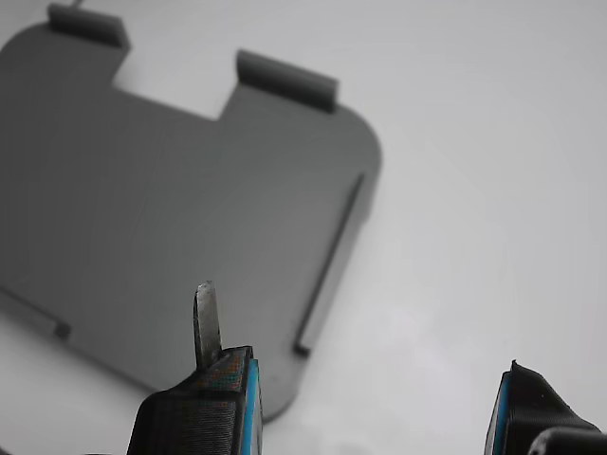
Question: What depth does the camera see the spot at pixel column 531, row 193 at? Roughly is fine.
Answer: Estimated at 0.38 meters.

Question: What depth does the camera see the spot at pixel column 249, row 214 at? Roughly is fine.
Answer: Estimated at 0.31 meters.

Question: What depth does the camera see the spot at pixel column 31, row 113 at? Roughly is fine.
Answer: Estimated at 0.32 meters.

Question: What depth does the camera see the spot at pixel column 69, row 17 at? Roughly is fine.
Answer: Estimated at 0.32 meters.

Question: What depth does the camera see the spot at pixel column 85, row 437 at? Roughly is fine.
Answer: Estimated at 0.32 meters.

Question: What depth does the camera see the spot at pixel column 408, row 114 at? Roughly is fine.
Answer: Estimated at 0.40 meters.

